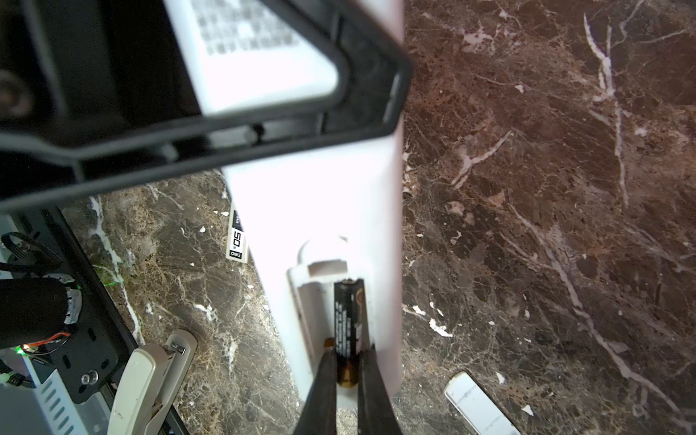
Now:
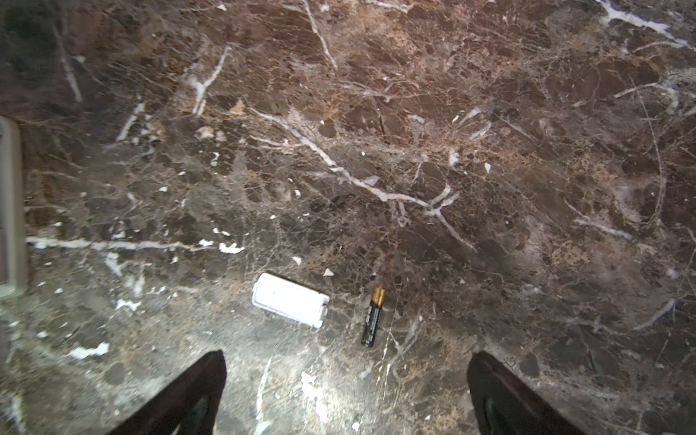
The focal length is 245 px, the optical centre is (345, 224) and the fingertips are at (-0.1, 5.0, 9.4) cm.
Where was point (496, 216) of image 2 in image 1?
out of view
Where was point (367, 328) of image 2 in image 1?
out of view
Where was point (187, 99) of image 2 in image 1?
[450, 168]
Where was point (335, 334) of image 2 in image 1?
out of view
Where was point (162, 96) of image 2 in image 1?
[428, 154]
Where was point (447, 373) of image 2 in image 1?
out of view
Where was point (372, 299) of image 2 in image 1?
out of view
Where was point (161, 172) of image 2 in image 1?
[402, 225]
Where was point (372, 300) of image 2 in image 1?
out of view
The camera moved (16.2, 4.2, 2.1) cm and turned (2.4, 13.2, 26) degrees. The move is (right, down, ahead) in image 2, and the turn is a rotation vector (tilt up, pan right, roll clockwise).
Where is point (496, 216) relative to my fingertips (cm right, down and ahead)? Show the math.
Same point in image 1: out of view, so can't triangulate
Depth ≈ 21.0 cm
Right of the camera = (x - centre x) · depth / focal length = (496 - 345) · 21.0 / 245 = 12.9 cm
Down from the camera = (y - centre y) · depth / focal length = (216 - 224) · 21.0 / 245 = -0.7 cm
From the fingertips = (right, down, depth) - fingertips = (12.9, -0.7, 21.0) - (-0.1, 5.0, 9.4) = (13.0, -5.7, 11.6) cm
Between the fingers? no
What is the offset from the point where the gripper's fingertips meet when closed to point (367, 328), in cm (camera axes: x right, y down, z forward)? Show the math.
Same point in image 1: out of view, so can't triangulate
Depth ≈ 19.1 cm
Right of the camera ≈ 1.8 cm
Down from the camera ≈ 7.6 cm
From the fingertips = (right, down, depth) - fingertips = (1.8, 7.6, 19.1) - (-0.1, 5.0, 9.4) = (1.9, 2.6, 9.7) cm
Between the fingers? no
